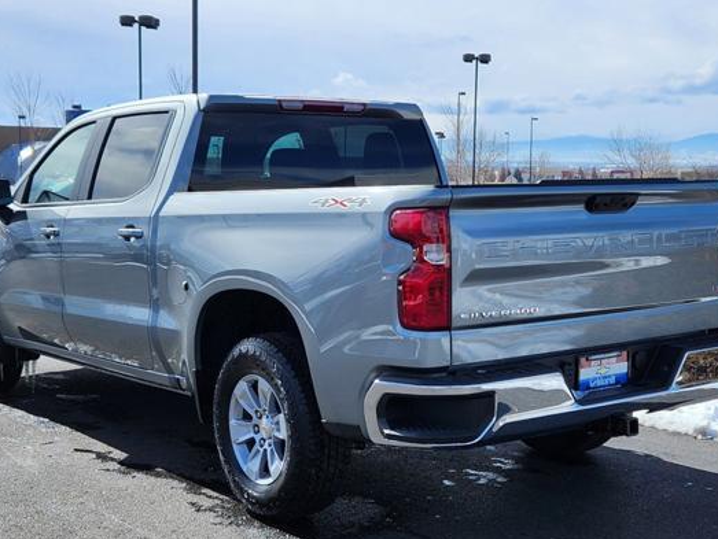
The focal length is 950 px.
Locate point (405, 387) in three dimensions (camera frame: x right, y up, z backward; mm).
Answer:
(186, -470, -3782)

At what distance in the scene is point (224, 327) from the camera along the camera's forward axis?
5.07 meters

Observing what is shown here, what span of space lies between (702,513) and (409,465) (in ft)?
5.47

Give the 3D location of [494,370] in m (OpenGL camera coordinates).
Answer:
(0.56, -0.42, -3.92)

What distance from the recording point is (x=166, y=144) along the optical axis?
5.45m

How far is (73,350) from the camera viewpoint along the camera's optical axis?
20.4ft

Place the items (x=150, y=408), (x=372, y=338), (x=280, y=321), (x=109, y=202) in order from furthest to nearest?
1. (x=150, y=408)
2. (x=109, y=202)
3. (x=280, y=321)
4. (x=372, y=338)

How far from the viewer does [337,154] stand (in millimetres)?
5753

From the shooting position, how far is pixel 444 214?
3801 millimetres

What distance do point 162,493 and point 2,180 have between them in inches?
115

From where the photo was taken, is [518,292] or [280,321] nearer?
[518,292]

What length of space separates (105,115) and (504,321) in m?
3.36

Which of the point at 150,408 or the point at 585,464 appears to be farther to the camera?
the point at 150,408

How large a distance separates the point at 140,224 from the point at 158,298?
441 millimetres

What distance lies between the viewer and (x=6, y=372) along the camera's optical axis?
24.1 feet

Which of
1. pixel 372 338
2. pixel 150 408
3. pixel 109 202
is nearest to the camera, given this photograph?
pixel 372 338

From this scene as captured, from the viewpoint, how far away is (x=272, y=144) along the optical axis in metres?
5.59

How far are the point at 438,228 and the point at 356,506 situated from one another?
6.06ft

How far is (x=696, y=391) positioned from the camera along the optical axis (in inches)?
180

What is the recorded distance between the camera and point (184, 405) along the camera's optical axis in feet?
24.0

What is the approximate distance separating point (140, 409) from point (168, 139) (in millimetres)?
2510

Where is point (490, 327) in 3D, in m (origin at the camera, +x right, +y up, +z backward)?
(0.54, -0.24, -3.92)

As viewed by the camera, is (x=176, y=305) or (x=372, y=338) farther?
(x=176, y=305)
